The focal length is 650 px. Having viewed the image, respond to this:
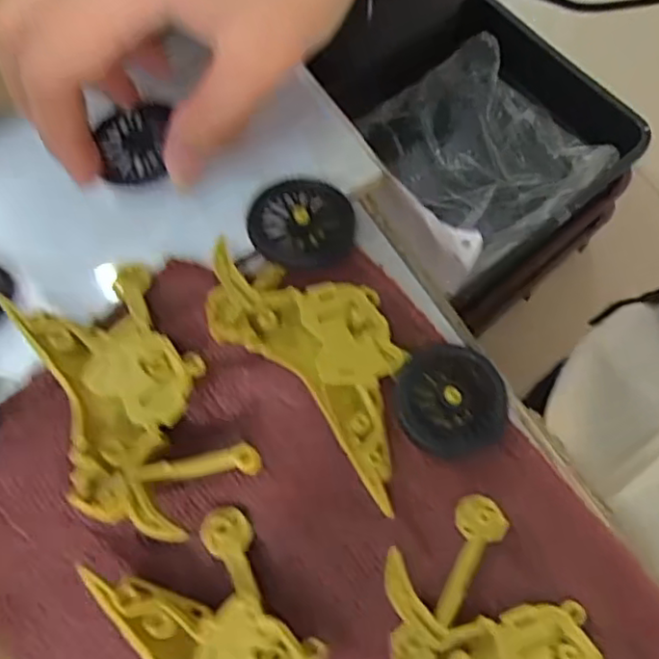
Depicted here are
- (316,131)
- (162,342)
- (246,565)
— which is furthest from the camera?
(316,131)

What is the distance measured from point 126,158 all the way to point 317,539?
152 mm

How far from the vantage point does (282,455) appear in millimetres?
219

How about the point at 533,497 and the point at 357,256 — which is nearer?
the point at 533,497

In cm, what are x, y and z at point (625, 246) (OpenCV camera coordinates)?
(52.5, -14.8, 108.9)

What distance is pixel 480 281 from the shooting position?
0.780m

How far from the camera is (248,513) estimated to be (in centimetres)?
21.3

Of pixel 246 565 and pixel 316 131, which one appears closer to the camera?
pixel 246 565

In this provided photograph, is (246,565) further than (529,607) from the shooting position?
Yes

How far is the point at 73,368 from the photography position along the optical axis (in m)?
0.230

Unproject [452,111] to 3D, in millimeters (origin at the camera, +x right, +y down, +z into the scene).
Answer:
(188, -331, 968)

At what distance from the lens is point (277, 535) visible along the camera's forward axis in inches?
8.32

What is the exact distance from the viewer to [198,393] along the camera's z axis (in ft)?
0.745

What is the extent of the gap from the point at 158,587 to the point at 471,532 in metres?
0.098

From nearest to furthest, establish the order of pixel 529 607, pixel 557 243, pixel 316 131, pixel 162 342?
pixel 529 607 < pixel 162 342 < pixel 316 131 < pixel 557 243

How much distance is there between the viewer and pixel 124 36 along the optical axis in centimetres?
19.5

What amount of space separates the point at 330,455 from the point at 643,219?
102.5 cm

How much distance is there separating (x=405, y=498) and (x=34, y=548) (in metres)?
0.120

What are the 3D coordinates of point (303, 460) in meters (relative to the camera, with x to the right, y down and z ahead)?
(-0.008, 0.043, 0.217)

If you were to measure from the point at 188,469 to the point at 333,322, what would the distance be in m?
0.067

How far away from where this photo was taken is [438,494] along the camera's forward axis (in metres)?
0.206

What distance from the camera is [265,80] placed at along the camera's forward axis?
0.211 metres
